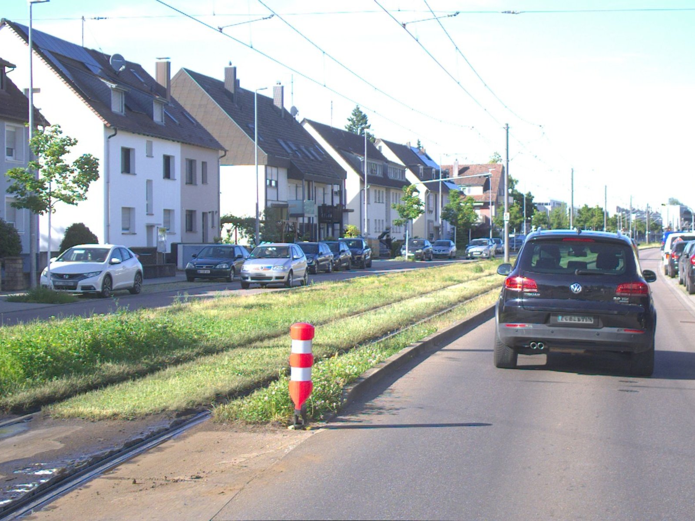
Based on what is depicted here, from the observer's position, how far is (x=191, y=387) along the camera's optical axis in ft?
46.3

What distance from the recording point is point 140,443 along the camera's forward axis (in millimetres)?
10727

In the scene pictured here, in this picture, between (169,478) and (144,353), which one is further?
(144,353)

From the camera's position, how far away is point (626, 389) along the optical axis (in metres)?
15.9

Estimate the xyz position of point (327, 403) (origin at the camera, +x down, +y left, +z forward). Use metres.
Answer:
(1.18, 0.17, 12.41)

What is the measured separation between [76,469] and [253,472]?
119cm

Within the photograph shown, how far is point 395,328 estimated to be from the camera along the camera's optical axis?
23656 millimetres

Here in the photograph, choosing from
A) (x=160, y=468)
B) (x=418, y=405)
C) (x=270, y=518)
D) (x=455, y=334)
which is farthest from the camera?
(x=455, y=334)

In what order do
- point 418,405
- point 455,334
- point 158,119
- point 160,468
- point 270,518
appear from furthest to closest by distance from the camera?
point 158,119
point 455,334
point 418,405
point 160,468
point 270,518

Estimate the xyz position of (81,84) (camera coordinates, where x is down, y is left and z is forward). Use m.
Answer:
(-8.06, 12.27, 68.40)

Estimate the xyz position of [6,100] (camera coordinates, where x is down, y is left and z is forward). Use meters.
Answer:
(-6.08, 13.08, 56.89)

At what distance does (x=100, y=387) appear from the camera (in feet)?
46.9

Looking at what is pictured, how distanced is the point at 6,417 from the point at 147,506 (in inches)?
165

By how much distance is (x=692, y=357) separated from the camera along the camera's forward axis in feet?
69.2

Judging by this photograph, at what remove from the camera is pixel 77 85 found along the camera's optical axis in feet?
224

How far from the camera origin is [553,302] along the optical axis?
16.4 metres

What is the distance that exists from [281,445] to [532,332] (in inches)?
236

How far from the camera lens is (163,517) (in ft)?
26.6

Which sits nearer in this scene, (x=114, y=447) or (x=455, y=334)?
(x=114, y=447)

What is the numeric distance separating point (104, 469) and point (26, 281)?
35196 millimetres

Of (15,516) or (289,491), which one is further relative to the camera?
(289,491)

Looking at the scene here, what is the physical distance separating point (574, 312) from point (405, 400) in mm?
2939

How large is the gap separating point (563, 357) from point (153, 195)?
191 feet
